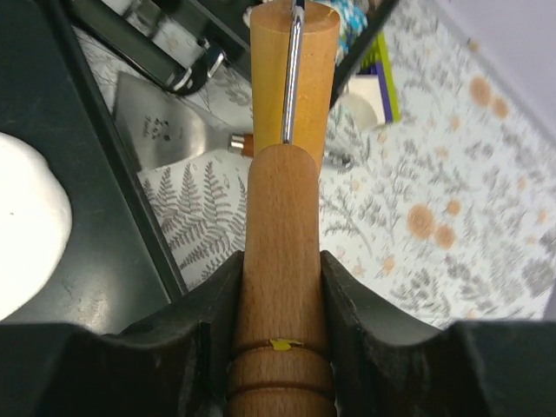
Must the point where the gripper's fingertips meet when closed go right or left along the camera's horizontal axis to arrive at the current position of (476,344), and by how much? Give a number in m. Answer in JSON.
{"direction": "right", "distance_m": 0.017}

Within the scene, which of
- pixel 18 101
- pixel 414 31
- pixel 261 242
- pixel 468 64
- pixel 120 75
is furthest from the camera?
pixel 468 64

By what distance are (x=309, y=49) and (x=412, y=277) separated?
1.072 feet

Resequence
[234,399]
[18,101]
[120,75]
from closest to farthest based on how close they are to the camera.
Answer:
[234,399], [18,101], [120,75]

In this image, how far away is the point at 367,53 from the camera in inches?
15.28

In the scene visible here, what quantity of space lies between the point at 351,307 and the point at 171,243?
262 mm

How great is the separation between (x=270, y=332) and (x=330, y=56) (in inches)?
4.98

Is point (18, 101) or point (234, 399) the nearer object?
point (234, 399)

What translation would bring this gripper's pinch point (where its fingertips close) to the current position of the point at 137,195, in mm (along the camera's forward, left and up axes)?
(151, 113, 30)

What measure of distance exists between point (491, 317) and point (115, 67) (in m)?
0.500

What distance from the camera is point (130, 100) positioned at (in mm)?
321

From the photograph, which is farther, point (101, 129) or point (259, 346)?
point (101, 129)

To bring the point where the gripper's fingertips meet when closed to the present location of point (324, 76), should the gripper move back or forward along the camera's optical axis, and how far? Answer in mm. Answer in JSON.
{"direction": "forward", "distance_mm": 24}

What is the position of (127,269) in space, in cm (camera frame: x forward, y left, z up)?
(31.0, 12.4, -5.1)

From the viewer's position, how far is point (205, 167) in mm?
342

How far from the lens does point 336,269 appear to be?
0.389 feet

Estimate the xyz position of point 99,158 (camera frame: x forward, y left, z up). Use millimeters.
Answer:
(309, 146, 41)

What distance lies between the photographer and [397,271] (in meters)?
0.413

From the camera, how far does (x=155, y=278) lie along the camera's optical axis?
12.50 inches

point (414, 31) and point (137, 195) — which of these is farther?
point (414, 31)

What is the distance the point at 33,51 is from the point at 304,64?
0.823 feet

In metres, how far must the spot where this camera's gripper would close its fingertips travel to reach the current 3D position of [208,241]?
0.200

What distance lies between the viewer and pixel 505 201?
486 millimetres

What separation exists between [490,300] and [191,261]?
0.373 metres

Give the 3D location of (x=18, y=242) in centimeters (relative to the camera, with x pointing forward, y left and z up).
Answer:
(27.4, 18.9, -2.5)

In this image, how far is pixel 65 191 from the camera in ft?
0.978

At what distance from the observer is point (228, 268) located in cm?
12.1
